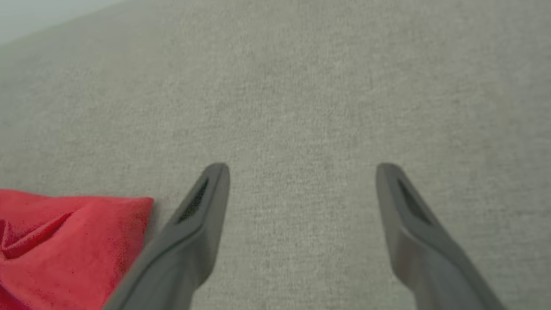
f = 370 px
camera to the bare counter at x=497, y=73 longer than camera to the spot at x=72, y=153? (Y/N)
N.
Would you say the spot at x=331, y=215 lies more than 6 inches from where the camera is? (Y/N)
Y.
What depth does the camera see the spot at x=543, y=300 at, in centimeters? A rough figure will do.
14 centimeters.
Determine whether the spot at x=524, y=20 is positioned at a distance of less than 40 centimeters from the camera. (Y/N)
Y.
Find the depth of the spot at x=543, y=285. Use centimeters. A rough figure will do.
15 centimeters.
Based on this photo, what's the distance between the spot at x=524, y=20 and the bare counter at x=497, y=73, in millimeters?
50 millimeters.
